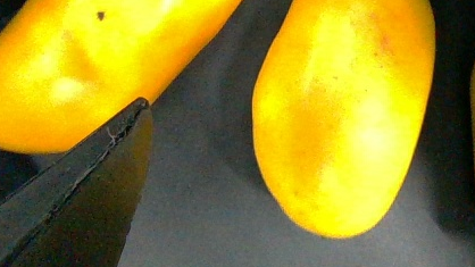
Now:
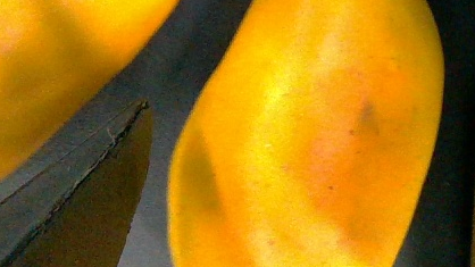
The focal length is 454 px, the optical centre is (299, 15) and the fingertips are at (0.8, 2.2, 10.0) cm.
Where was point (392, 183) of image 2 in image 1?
[405, 87]
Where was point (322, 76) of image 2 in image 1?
[353, 19]
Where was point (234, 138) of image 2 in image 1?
[298, 64]
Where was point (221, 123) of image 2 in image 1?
[288, 57]
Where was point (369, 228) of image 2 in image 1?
[393, 115]
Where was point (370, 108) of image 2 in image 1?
[386, 38]
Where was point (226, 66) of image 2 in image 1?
[288, 23]
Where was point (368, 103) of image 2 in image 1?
[385, 35]
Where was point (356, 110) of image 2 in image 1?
[377, 40]
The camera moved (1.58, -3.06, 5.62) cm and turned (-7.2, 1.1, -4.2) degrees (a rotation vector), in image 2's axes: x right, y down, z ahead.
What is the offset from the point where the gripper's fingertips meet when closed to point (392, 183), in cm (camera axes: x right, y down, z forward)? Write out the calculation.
In image 1: (405, 87)
Lens distortion: small
Without the rotation = (405, 87) rotated by (7.2, -1.1, 4.2) degrees = (391, 36)
Disparity in y = 36 - 183 = -147 px
Pixels from centre = 36 - 15 = 21 px
Depth = (focal length * move down - pixels from centre * move ahead) / disparity = (454 * (-3.06) - 21 * 5.62) / (-147) = (-1389.24 - 118.02) / (-147) = -1507.26 / (-147) = 10.3 cm
Right of the camera = (x - centre x) * depth / focal length = (392 - 299) * 10.3 / 454 = 2.1 cm
Down from the camera = (y - centre y) * depth / focal length = (183 - 15) * 10.3 / 454 = 3.8 cm
Offset = (right, down, depth) - fingertips = (2.1, 3.8, 10.3) - (0.8, 2.2, 10.0) = (1.3, 1.6, 0.3) cm
Between the fingers? maybe
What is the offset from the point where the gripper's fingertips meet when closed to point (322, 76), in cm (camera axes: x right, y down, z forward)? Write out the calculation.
In image 1: (353, 19)
Lens distortion: small
Without the rotation = (353, 19) rotated by (7.2, -1.1, 4.2) degrees = (346, -35)
Disparity in y = -35 - 76 = -111 px
Pixels from centre = -35 - 15 = -50 px
Depth = (focal length * move down - pixels from centre * move ahead) / disparity = (454 * (-3.06) - (-50) * 5.62) / (-111) = (-1389.24 - (-281)) / (-111) = -1108.24 / (-111) = 10.0 cm
Right of the camera = (x - centre x) * depth / focal length = (322 - 299) * 10.0 / 454 = 0.5 cm
Down from the camera = (y - centre y) * depth / focal length = (76 - 15) * 10.0 / 454 = 1.3 cm
Offset = (right, down, depth) - fingertips = (0.5, 1.3, 10.0) - (0.8, 2.2, 10.0) = (-0.3, -0.9, 0.0) cm
Between the fingers? yes
